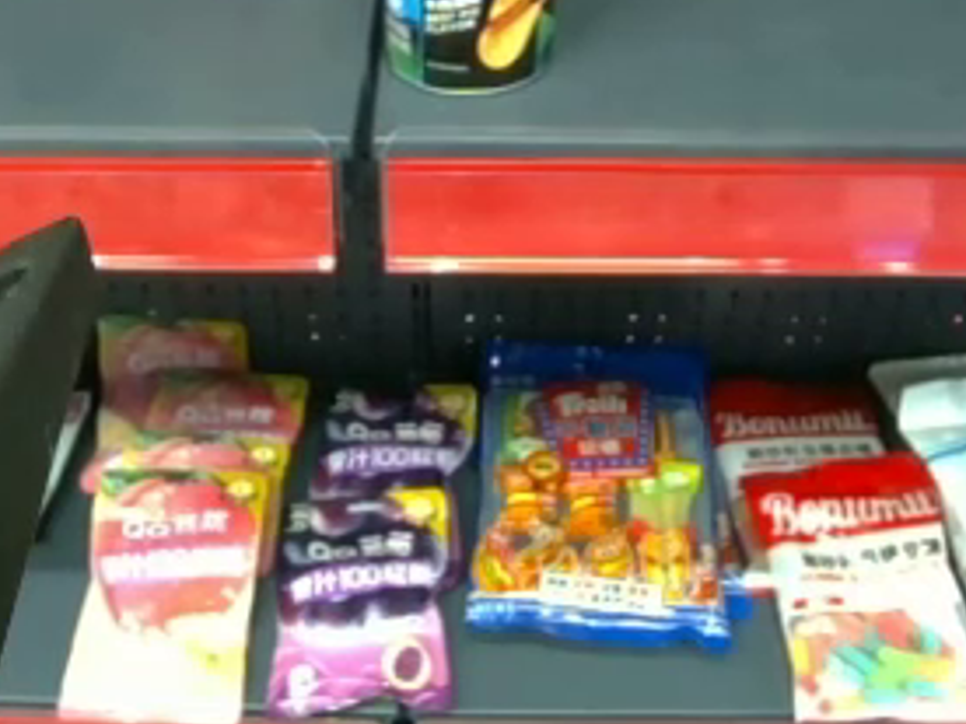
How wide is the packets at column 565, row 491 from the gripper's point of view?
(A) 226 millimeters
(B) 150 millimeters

B

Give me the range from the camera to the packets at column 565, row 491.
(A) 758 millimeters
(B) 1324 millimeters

A

